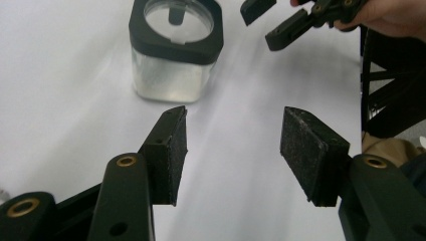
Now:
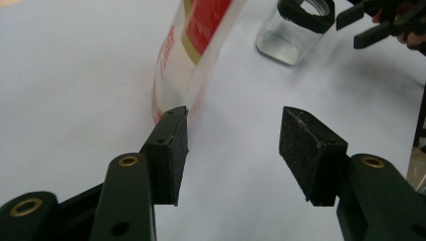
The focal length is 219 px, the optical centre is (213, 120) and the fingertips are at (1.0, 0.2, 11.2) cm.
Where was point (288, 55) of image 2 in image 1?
[185, 90]
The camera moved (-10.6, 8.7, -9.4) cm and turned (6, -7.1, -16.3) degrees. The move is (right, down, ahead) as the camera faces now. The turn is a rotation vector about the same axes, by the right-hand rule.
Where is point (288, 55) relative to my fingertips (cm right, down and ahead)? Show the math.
Match in image 1: (185, 90)
Lens distortion: small
Corrected for the turn = (185, 90) rotated by (-6, 7.1, 16.3) degrees = (218, 110)
Shift in x = 218 − 288 = -70 px
Pixels from centre = 218 − 213 = 5 px
Depth = (focal length × move right − pixels from centre × move ahead) ÷ shift = (219 × (-10.6) − 5 × (-9.4)) ÷ (-70) = (-2321.4 − (-47)) ÷ (-70) = -2274.4 ÷ (-70) = 32.5 cm
Right of the camera ≈ 11.3 cm
Down from the camera ≈ -9.7 cm
From the fingertips = (right, down, depth) − fingertips = (11.3, -9.7, 32.5) − (1.0, 0.2, 11.2) = (10.3, -9.9, 21.3) cm
Between the fingers? no
